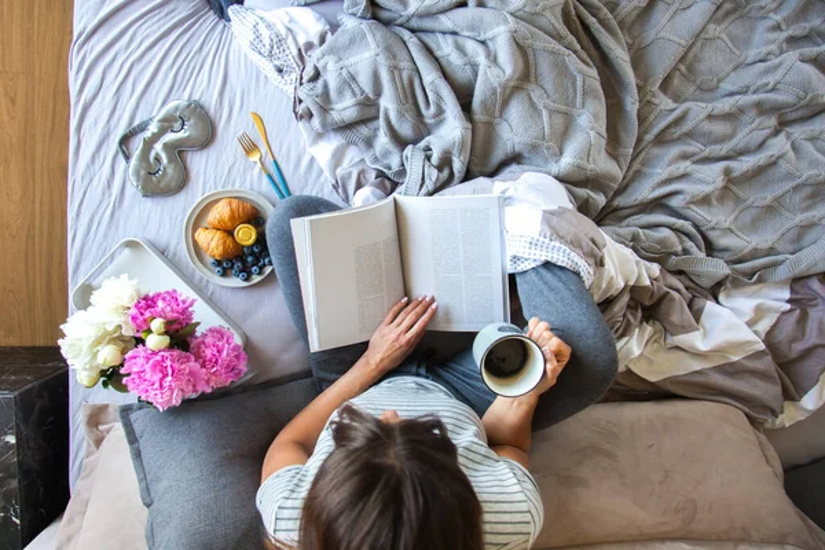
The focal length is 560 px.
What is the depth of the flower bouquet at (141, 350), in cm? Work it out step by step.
Edges: (68, 317), (245, 373)
Actual size ≈ 28.9 cm
Size in pixels = √((245 − 68)² + (373 − 317)²) = 186 px
Depth = focal length × actual size ÷ size in pixels = 560 × 28.9 ÷ 186 = 87.0 cm
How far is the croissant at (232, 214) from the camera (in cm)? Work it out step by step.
Edges: (207, 227), (253, 205)
Actual size ≈ 9.6 cm
Size in pixels = √((253 − 207)² + (227 − 205)²) = 51 px
Depth = focal length × actual size ÷ size in pixels = 560 × 9.6 ÷ 51 = 105.4 cm
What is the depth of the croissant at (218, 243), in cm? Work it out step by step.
Edges: (194, 239), (242, 249)
Actual size ≈ 9.3 cm
Size in pixels = √((242 − 194)² + (249 − 239)²) = 49 px
Depth = focal length × actual size ÷ size in pixels = 560 × 9.3 ÷ 49 = 106.3 cm
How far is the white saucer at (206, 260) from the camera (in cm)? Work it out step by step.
Edges: (231, 189), (231, 288)
Actual size ≈ 19.5 cm
Size in pixels = 288 − 189 = 99 px
Depth = focal length × actual size ÷ size in pixels = 560 × 19.5 ÷ 99 = 110.3 cm
